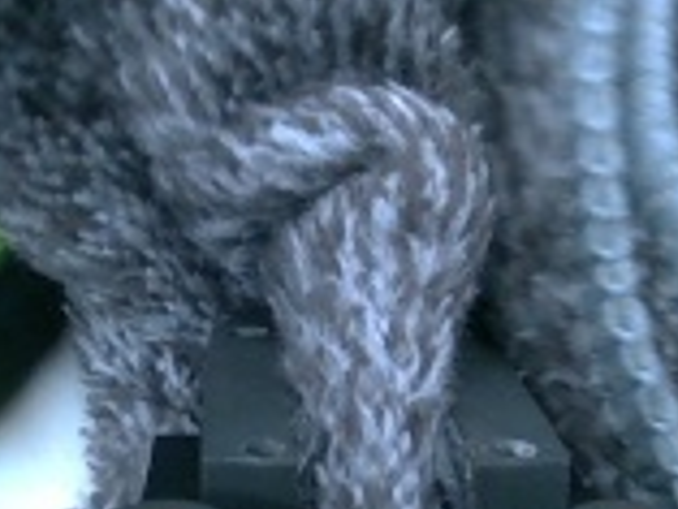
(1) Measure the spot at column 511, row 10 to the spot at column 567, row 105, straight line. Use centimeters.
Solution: about 1.2 centimeters
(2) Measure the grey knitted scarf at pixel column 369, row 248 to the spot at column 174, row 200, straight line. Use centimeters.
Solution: about 2.2 centimeters
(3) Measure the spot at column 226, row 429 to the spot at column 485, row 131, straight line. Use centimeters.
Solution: about 4.5 centimeters
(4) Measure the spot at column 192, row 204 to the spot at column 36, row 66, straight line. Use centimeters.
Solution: about 2.1 centimeters
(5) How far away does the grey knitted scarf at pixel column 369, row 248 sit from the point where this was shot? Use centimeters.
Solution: about 8.7 centimeters
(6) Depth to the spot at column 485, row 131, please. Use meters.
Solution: about 0.105 meters
